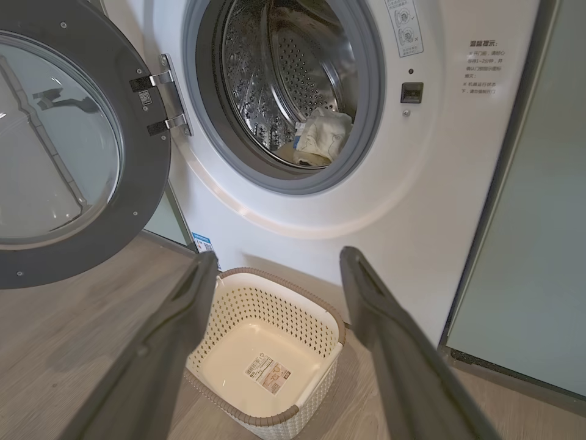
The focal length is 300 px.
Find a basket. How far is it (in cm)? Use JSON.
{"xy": [263, 361], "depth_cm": 60.6}
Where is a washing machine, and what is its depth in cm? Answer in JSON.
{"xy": [46, 130], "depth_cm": 43.1}
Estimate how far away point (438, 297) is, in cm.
45.1
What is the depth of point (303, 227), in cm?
54.9
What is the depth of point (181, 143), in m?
0.591
